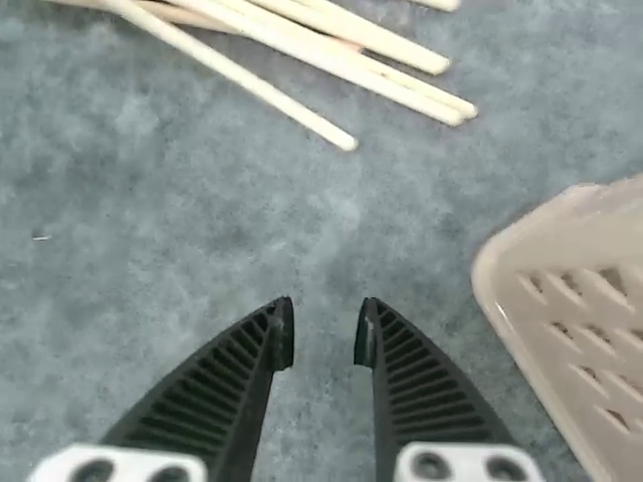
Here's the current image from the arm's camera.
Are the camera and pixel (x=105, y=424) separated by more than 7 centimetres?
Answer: yes
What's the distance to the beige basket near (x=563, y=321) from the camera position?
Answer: Somewhere near 13.2 centimetres.
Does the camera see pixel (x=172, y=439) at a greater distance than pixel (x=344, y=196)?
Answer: no
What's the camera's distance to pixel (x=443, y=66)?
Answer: Roughly 17.9 centimetres.
